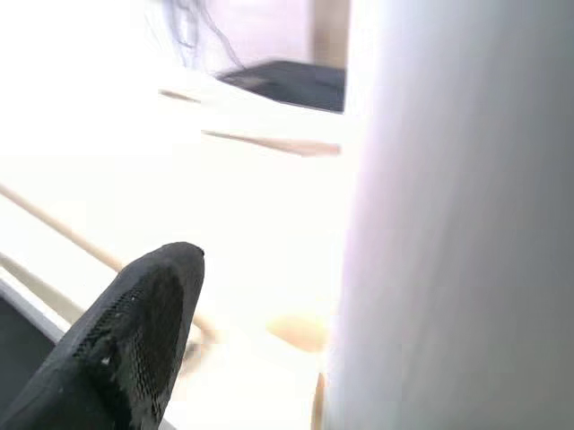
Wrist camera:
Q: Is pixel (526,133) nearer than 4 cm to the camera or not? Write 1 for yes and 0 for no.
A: 0
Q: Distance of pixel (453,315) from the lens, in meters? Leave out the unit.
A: 0.068
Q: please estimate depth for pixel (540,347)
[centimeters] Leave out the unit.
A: 6.0
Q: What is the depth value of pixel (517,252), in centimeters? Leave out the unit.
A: 6.9
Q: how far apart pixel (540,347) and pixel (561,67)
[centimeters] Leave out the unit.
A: 8.4
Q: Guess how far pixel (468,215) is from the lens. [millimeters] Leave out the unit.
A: 79
